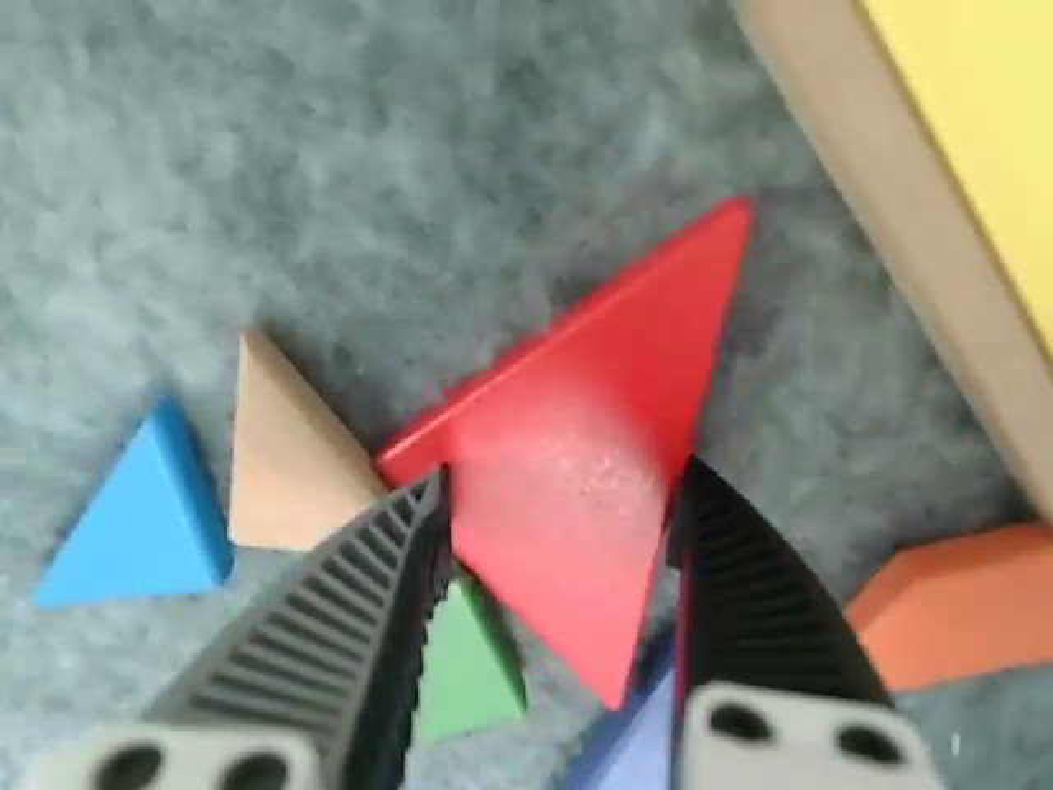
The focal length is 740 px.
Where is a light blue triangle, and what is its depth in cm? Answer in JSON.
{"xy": [140, 519], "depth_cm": 11.8}
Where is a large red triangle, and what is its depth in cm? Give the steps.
Pixel: (576, 446)
Endpoints: (447, 391), (688, 457)
Size in pixels = √((688 − 447)² + (457 − 391)²) = 250 px
Real size ≈ 3.9 cm
Depth = focal length × real size ÷ size in pixels = 740 × 3.9 ÷ 250 = 11.5 cm
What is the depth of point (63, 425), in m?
0.114
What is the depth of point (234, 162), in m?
0.098
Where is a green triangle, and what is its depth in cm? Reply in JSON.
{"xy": [473, 673], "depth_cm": 13.1}
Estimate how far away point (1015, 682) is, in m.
0.148
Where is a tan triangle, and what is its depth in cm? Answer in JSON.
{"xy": [282, 446], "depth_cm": 11.4}
